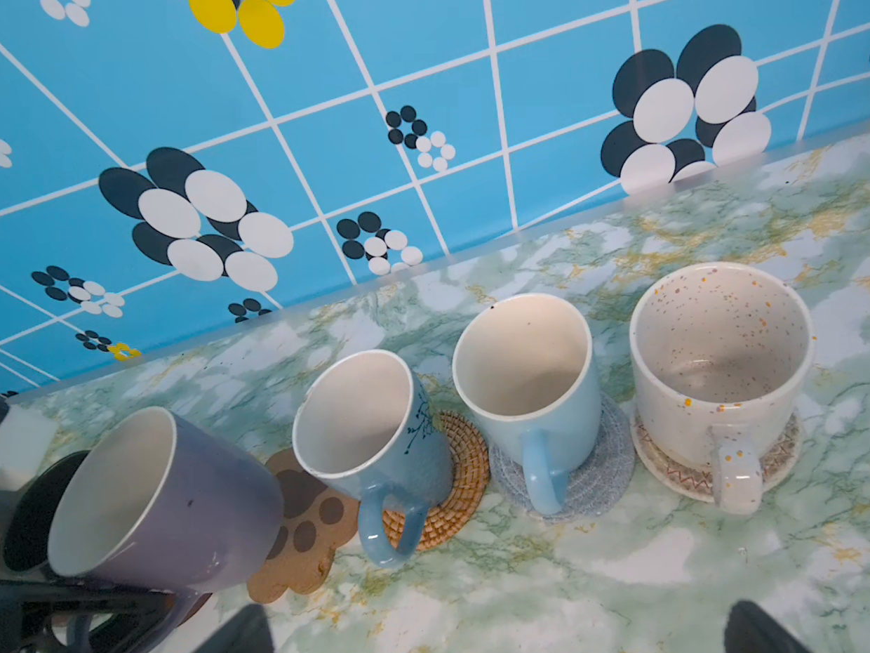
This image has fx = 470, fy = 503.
Question: Figure out the length of the light blue mug at column 400, row 453. Reply in plain English.
Answer: That's around 11.5 cm.

Question: Distance between the speckled cream cup at column 723, row 328 and the paw-print coaster at column 316, row 533 please
Reply in plain English.
Answer: Straight line: 32.8 cm.

Question: How far is the paw-print coaster at column 316, row 533 from me, looking through this camera? Reply in plain English.
Answer: The depth is 36.7 cm.

Question: Please give distance of the light blue mug at column 400, row 453 from the rattan coaster at column 447, row 518. Reply in plain English.
Answer: roughly 9.3 cm

